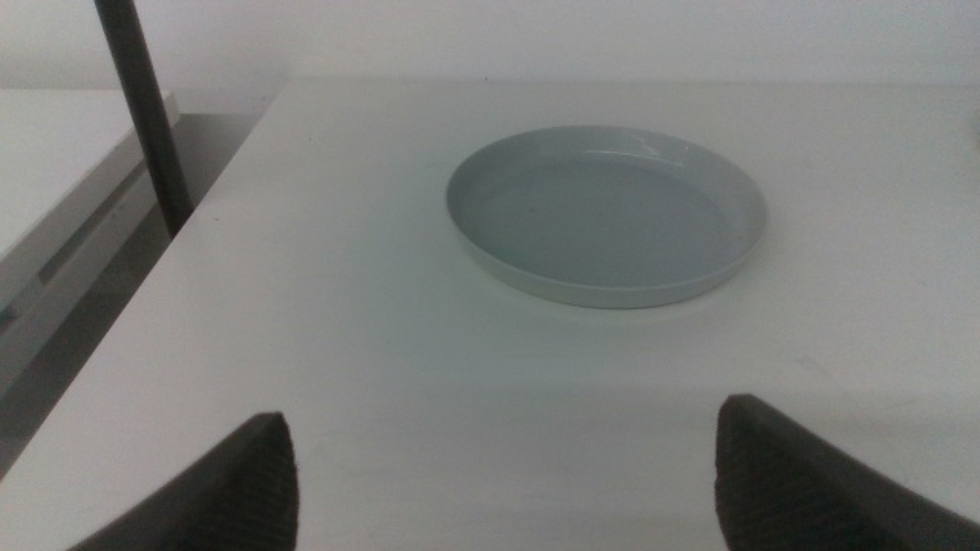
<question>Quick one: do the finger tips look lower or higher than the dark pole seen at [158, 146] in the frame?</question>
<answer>lower</answer>
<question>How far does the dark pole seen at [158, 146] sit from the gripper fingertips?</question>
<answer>0.376 metres</answer>
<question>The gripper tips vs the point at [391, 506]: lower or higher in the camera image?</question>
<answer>higher</answer>
